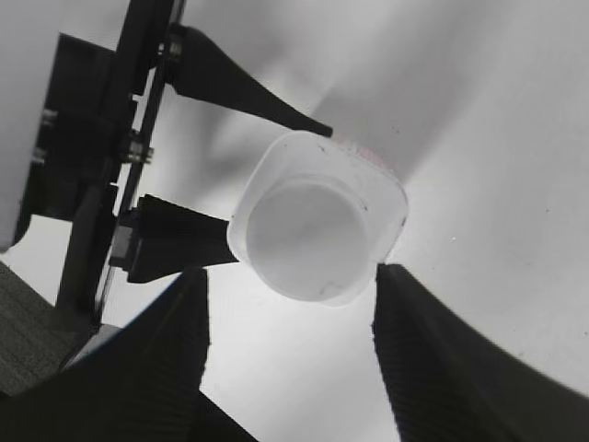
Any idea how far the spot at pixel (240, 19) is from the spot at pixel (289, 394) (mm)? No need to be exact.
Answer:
They're about 230 mm apart.
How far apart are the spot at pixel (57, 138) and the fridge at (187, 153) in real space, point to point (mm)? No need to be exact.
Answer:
I can't answer that: there isn't a fridge in the photo.
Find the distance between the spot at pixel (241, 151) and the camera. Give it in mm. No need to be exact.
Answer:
The spot at pixel (241, 151) sits about 271 mm away.
